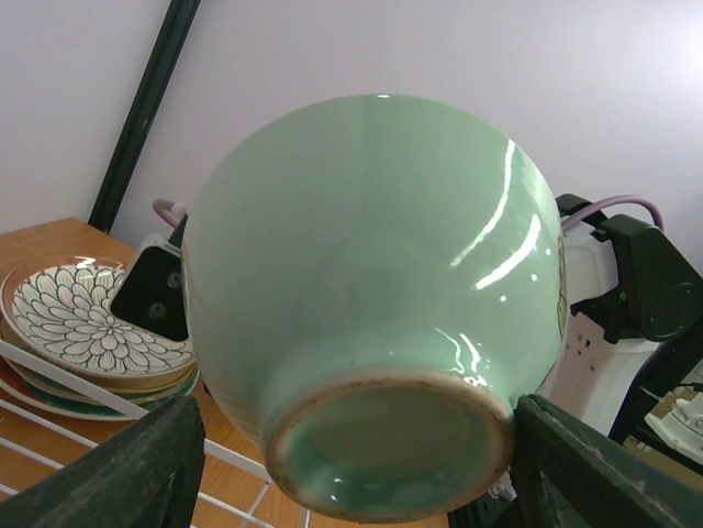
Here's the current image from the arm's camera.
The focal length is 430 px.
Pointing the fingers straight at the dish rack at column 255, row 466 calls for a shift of seven centimetres to the left and nineteen centimetres down.
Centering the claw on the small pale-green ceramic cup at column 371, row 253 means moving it zero centimetres to the right and four centimetres up.
